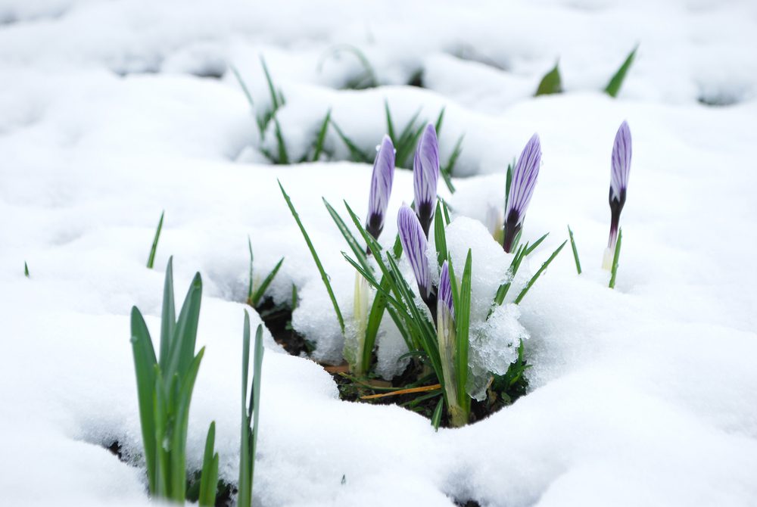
What's the z-distance of the icy snow chunk at (493,347) from the camera?
A) 340 centimetres
B) 82 centimetres
C) 167 centimetres
D) 40 centimetres
=> D
Longest visible extent of the crocus flower at (618,186)?
A) 13 centimetres
B) 8 centimetres
C) 22 centimetres
D) 37 centimetres
=> B
Which is nearest the camera out of the green leaf at (144,390) and the crocus bud with dark base at (448,343)?
A) the green leaf
B) the crocus bud with dark base
=> A
Would the crocus bud with dark base at (448,343) go between two walls 2 centimetres apart?
A) Yes
B) No
=> A
So how far is the crocus bud with dark base at (448,343) from the green grass shoot at (315,257)?
A) 2 centimetres
B) 10 centimetres
C) 20 centimetres
D) 5 centimetres
=> B
